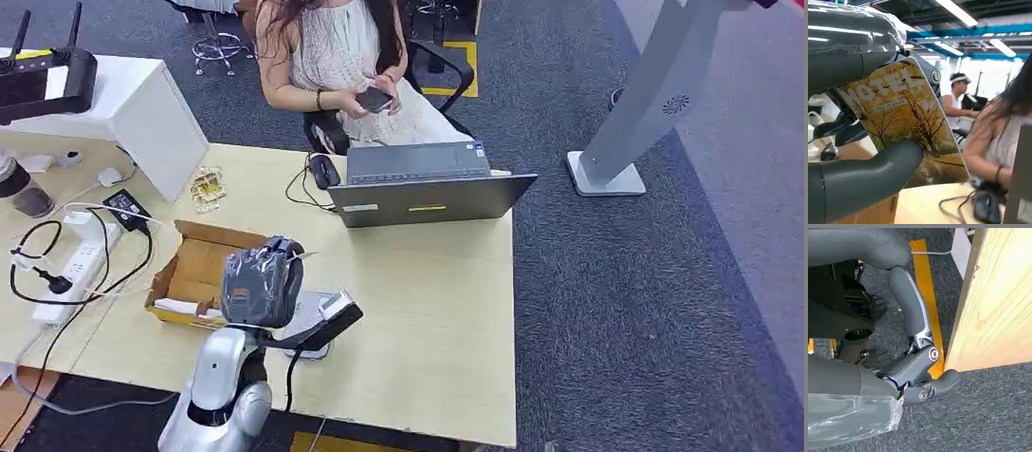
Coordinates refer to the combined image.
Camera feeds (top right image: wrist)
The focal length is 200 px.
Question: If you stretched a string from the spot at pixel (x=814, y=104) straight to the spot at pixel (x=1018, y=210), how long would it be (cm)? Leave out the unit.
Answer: 72.9

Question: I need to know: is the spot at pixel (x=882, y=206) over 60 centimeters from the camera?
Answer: nope

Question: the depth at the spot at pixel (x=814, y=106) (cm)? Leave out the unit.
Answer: 73.9

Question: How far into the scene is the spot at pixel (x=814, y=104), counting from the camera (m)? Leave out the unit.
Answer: 0.740

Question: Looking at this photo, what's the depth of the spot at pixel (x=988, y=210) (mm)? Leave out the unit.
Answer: 417

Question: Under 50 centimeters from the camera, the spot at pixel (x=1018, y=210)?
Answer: yep

